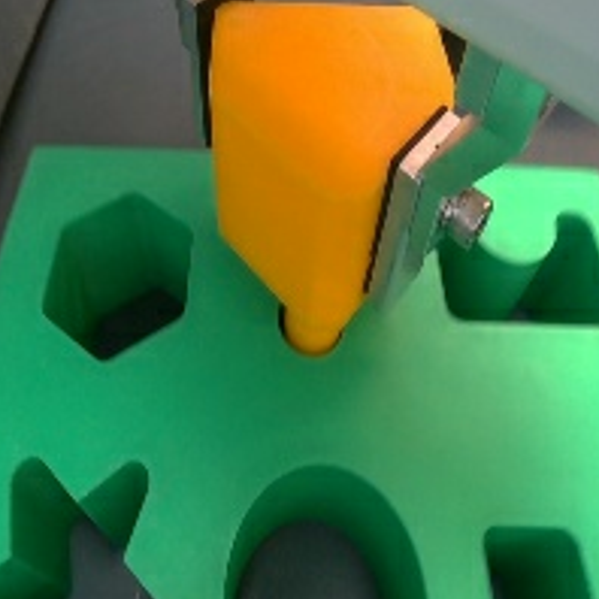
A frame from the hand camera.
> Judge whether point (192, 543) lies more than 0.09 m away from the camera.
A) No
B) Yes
B) Yes
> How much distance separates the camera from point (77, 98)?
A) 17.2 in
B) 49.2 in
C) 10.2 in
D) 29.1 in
C) 10.2 in
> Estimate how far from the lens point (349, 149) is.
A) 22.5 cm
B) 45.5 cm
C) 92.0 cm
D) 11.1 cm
D) 11.1 cm
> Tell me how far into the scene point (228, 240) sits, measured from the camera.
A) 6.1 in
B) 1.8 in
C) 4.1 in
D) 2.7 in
A) 6.1 in
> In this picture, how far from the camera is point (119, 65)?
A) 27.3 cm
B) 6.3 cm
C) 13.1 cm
A) 27.3 cm
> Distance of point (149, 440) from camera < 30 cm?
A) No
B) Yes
B) Yes
